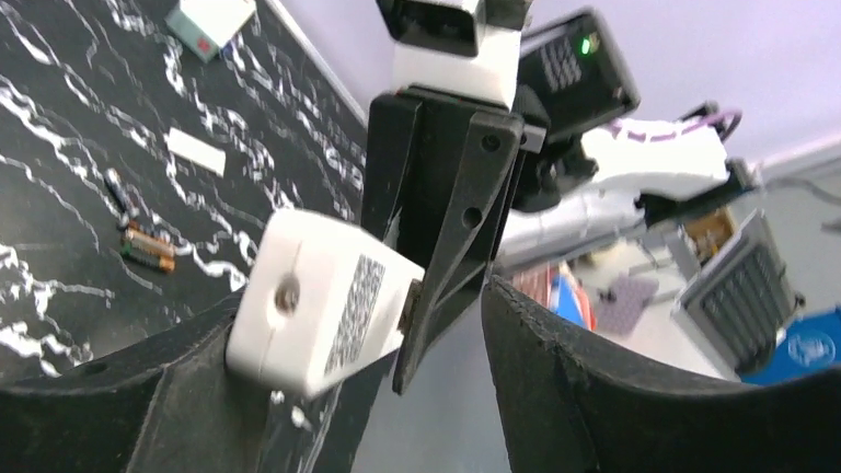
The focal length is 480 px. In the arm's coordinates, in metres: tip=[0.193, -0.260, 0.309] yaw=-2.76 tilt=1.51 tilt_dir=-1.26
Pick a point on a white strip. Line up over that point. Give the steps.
White strip: at (184, 146)
Where the gripper would land: (382, 280)
Error right in the image ≈ 0.033 m (as if seen from straight overhead; perspective puts the point's pixel left of the landing spot)
Error up in the image ≈ 0.262 m
Image right, in the arm's axes = (cos(yaw), sin(yaw)) = (cos(-2.76), sin(-2.76)) = (-0.928, -0.372)
Image up, in the arm's axes = (-sin(yaw), cos(yaw)) = (0.372, -0.928)
Move = error right · image right + error up · image up = 0.033 · (-0.928, -0.372) + 0.262 · (0.372, -0.928) = (0.067, -0.255) m
Goal = tip + move = (0.193, -0.260) + (0.067, -0.255) = (0.260, -0.515) m
Length of the move = √(0.067² + (-0.255)²) = 0.264 m
Lined up to begin with (within 0.02 m)? 0.264 ≥ 0.02, so no
